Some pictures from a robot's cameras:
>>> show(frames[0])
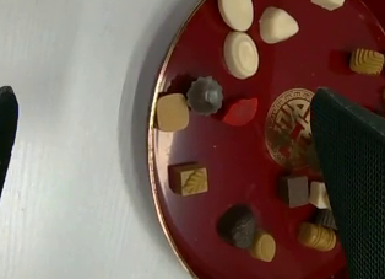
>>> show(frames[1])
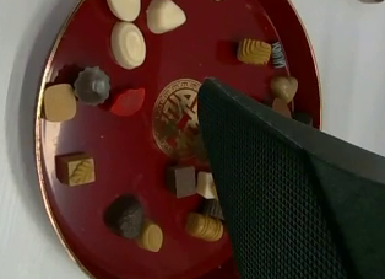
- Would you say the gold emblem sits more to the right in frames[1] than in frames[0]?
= no
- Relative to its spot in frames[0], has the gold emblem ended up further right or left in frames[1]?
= left
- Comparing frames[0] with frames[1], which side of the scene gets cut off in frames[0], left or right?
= right
